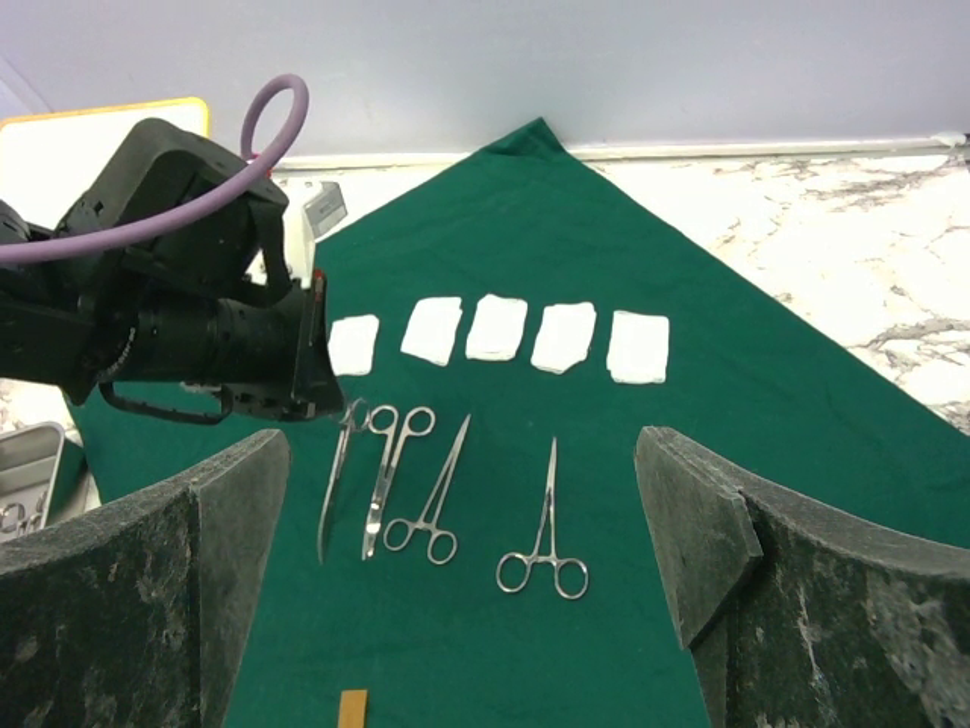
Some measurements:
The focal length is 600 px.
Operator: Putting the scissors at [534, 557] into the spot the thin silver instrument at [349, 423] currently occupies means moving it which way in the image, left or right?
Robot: left
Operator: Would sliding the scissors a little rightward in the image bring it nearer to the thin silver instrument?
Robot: no
